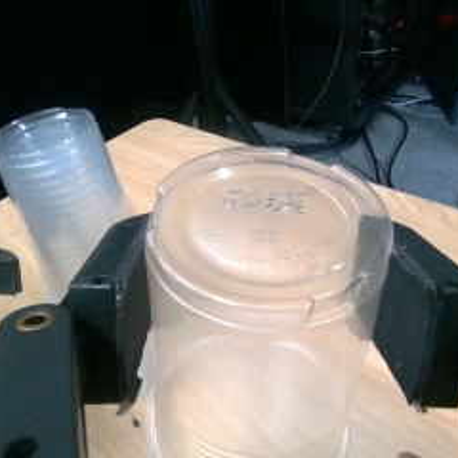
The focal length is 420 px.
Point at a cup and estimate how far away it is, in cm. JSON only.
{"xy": [270, 233], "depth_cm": 8.4}
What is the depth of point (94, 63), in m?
1.294
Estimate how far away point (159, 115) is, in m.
1.585
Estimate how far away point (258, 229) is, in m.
0.084
